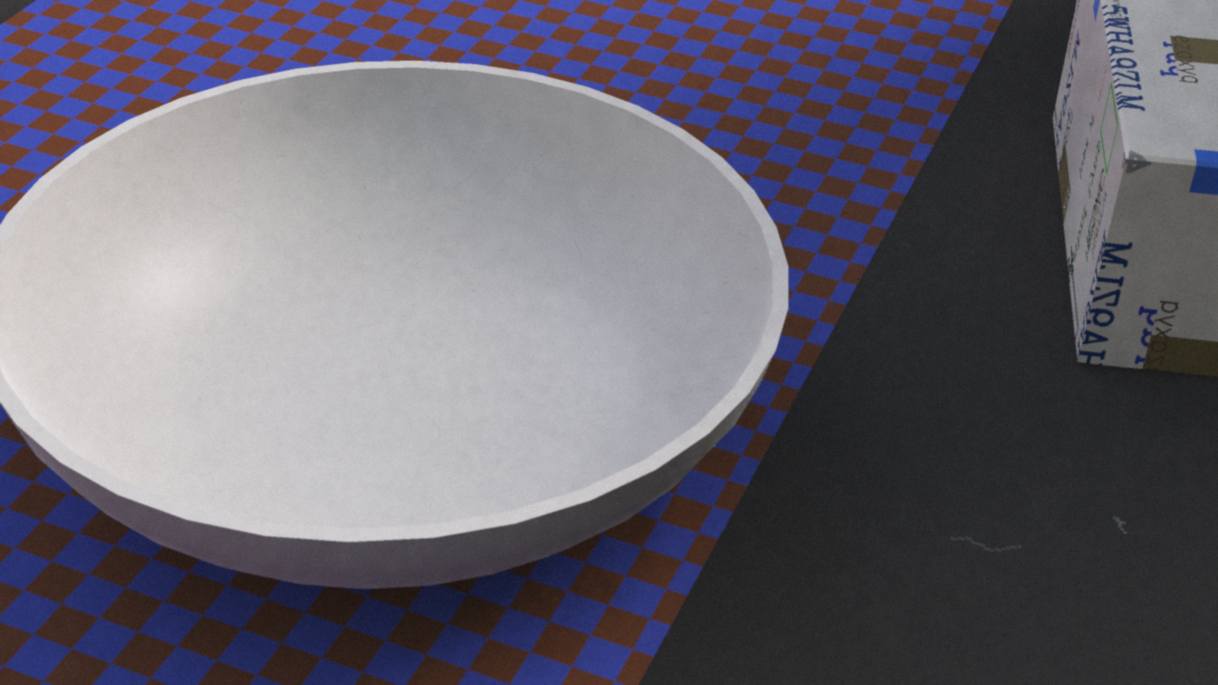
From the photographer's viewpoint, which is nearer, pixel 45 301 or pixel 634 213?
pixel 45 301

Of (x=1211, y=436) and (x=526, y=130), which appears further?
(x=526, y=130)

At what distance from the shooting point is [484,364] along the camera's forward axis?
391 millimetres

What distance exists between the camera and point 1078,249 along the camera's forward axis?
0.419m

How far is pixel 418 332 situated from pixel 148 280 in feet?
0.191

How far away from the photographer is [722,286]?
0.379 meters

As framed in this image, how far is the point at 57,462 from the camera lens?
31.0 centimetres

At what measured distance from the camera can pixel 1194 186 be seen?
14.67 inches

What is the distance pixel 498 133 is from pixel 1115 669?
0.179 metres

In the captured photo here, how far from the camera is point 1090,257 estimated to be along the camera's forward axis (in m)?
0.401

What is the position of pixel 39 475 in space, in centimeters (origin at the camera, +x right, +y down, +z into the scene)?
(-11.3, 2.6, 36.6)

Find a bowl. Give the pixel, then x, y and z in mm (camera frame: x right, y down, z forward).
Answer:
[384, 319], at (-49, -5, 403)

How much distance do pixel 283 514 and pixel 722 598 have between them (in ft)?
0.281

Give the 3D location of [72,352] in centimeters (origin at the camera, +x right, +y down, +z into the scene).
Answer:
(-10.7, 0.2, 36.6)

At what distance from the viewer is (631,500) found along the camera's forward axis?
0.314 m

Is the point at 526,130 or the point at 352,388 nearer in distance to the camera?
the point at 352,388

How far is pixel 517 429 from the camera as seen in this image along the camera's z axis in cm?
37.5
